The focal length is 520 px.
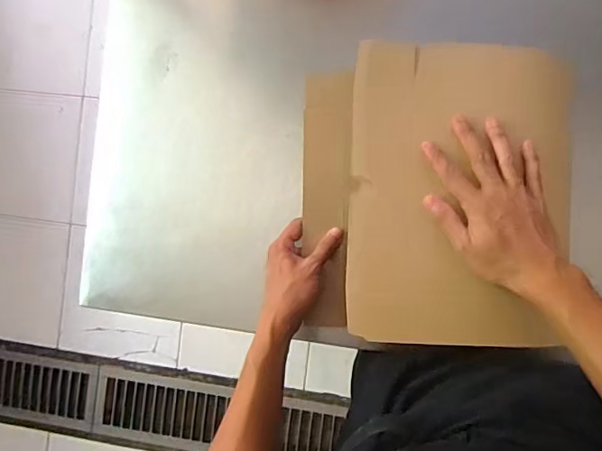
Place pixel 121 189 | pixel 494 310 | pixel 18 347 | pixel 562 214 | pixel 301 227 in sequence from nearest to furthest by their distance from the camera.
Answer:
pixel 494 310 → pixel 562 214 → pixel 301 227 → pixel 121 189 → pixel 18 347

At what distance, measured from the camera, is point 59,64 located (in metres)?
1.730

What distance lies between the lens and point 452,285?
0.523 meters

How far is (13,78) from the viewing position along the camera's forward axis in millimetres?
1729

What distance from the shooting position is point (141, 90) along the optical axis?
70.1 centimetres

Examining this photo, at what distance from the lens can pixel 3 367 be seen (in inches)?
70.02

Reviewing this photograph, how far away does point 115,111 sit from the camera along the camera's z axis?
70.5 cm

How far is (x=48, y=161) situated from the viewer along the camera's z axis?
1793 millimetres

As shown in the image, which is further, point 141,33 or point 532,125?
point 141,33

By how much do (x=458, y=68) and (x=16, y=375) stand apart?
1774 mm

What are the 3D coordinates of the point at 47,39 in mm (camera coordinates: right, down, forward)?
(-807, -596, 1717)

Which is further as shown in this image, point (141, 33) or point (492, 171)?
point (141, 33)

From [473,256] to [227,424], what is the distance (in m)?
0.292

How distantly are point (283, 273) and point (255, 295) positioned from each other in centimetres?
9.8

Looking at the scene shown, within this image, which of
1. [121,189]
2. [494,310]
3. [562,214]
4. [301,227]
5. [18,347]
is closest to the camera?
[494,310]

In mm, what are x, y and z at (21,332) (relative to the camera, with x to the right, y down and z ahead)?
(-895, 344, 1732)

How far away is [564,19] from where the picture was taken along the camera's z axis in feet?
2.541

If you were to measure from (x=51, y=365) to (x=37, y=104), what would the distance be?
848mm

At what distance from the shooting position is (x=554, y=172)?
55.4cm

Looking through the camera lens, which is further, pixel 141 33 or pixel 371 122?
pixel 141 33

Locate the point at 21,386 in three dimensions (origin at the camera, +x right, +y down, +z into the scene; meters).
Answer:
(-0.914, 0.529, 1.769)

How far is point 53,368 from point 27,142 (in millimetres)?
746

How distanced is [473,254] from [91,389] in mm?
1528
